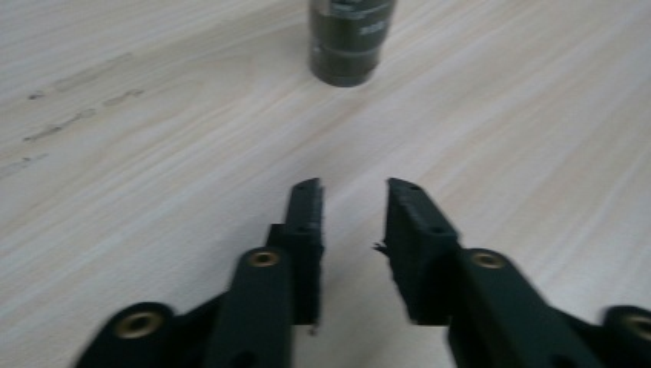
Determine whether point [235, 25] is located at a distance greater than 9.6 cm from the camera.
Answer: yes
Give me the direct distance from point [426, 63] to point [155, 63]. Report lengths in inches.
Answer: Straight line: 5.8 in.
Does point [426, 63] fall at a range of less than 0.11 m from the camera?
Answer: no
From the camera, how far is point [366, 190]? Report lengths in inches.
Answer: The depth is 5.8 in.
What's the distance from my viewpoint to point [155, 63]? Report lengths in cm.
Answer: 17.2 cm from the camera.
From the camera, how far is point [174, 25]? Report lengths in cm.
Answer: That's 18.7 cm.
